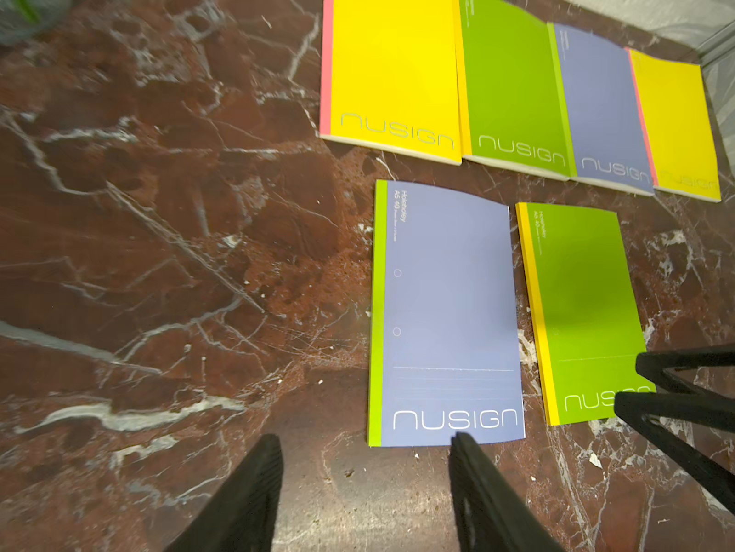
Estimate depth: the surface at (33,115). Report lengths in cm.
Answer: 21.5 centimetres
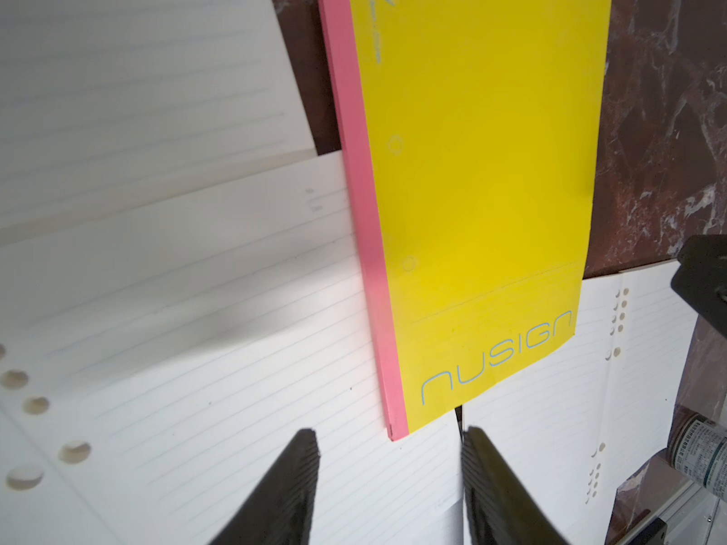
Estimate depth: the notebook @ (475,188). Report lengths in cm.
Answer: 14.1 centimetres
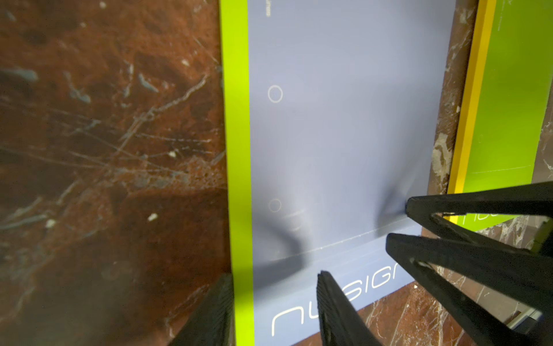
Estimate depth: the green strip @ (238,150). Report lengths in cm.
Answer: 8.6 centimetres
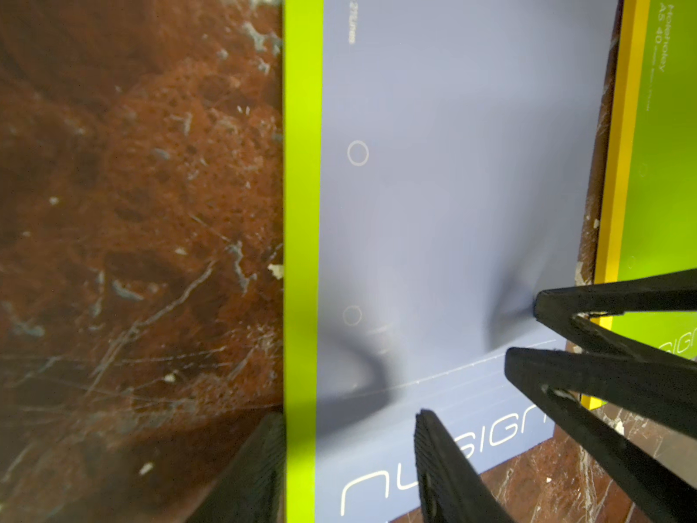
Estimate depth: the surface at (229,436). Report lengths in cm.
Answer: 9.2 centimetres
